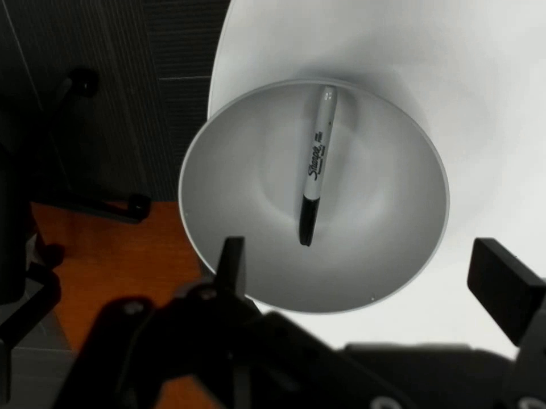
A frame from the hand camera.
Going straight from the pen located at (x=318, y=162) to the light-grey bowl located at (x=383, y=227) covers 79 millimeters.
Looking through the camera, the pen located at (x=318, y=162) is about 297 millimeters away.
Of the two, point (x=102, y=295) and the light-grey bowl located at (x=383, y=227), the farther is point (x=102, y=295).
